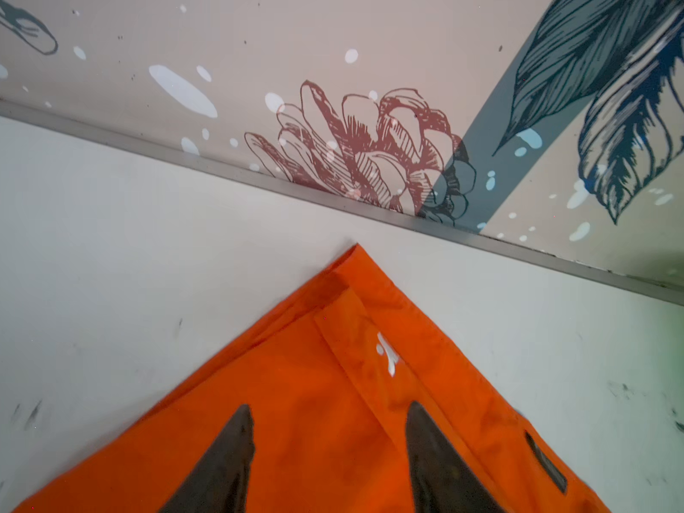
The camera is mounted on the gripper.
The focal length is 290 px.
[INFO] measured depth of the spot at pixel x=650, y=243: 38.0 centimetres.
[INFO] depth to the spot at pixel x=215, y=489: 6.4 centimetres.
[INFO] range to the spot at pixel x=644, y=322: 35.5 centimetres.
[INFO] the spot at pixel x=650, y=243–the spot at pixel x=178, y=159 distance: 57.6 centimetres.
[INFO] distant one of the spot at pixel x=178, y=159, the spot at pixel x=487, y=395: The spot at pixel x=178, y=159.
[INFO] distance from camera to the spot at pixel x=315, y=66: 25.1 centimetres.
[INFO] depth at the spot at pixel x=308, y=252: 27.9 centimetres.
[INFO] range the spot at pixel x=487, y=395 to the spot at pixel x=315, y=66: 30.6 centimetres.
